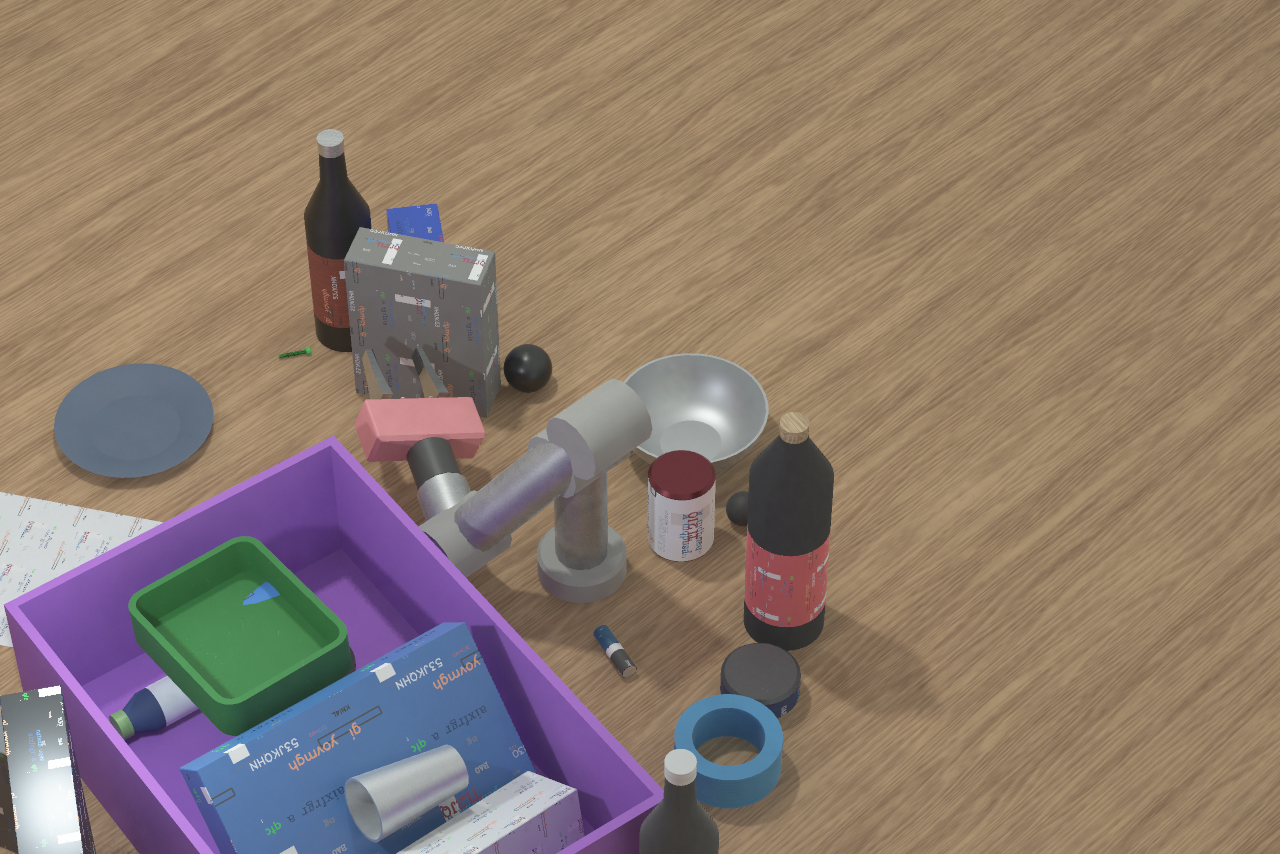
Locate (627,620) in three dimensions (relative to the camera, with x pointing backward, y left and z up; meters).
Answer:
(-3.394, 0.014, -0.211)

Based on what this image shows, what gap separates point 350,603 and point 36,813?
632 millimetres

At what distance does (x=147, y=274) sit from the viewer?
3769 millimetres

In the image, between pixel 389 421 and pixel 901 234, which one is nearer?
pixel 389 421

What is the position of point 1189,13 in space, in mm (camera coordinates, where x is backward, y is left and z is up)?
(-4117, -726, 546)

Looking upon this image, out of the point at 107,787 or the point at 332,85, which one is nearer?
the point at 107,787

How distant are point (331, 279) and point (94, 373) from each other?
0.31m

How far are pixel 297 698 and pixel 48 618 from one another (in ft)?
0.95

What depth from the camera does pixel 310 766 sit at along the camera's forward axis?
3.07 m

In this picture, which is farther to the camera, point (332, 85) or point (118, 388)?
point (332, 85)

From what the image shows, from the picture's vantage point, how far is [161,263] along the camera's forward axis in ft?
12.41

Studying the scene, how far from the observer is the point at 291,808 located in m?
3.06

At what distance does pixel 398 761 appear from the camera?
3081 mm

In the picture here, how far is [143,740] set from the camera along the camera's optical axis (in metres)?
3.27

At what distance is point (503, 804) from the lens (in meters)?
3.11

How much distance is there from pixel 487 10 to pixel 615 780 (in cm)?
138.1

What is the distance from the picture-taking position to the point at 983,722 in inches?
129.82
